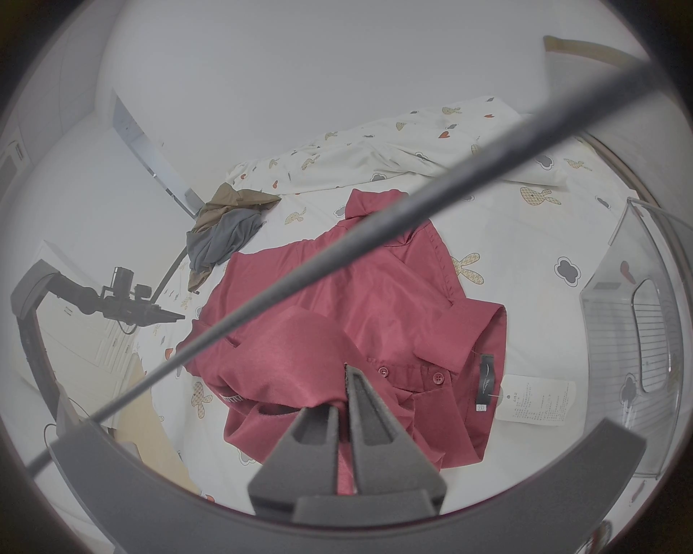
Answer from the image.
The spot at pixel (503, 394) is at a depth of 13.4 centimetres.
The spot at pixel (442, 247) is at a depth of 25.4 centimetres.
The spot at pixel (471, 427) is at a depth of 12.9 centimetres.
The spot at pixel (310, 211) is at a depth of 53.1 centimetres.
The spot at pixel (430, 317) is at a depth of 21.3 centimetres.
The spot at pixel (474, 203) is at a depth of 30.2 centimetres.
